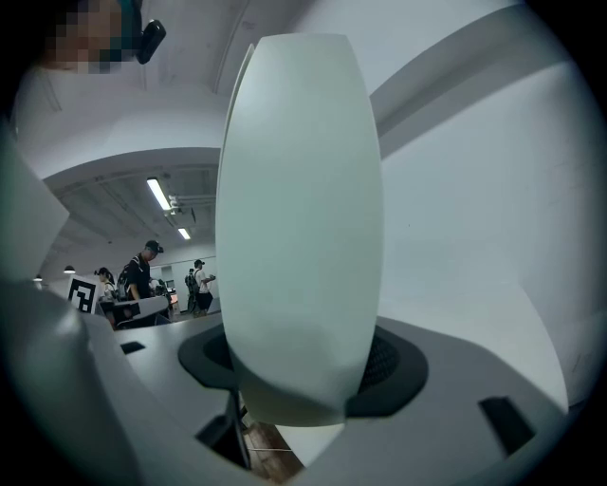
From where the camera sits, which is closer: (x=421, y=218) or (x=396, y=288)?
(x=421, y=218)

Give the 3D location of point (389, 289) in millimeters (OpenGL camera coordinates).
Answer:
(378, -215, -556)

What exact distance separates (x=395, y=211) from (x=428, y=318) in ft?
1.48

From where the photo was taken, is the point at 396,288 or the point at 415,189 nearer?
the point at 415,189

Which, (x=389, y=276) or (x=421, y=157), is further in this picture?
(x=389, y=276)

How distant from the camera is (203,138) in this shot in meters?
0.97

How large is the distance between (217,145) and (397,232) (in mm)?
1505

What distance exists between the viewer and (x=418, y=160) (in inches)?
15.22

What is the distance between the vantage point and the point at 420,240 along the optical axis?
436 millimetres

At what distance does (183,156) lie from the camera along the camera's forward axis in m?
0.95

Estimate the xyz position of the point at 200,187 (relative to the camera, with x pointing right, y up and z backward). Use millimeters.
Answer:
(-2302, 1202, -2695)

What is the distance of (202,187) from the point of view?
8.897 feet

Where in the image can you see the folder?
(299, 219)

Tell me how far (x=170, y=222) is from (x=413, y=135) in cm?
512.2

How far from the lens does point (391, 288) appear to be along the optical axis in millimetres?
549

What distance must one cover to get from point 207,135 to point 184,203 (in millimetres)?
2413

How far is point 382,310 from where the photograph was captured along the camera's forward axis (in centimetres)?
58.3

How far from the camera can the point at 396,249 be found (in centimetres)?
51.6
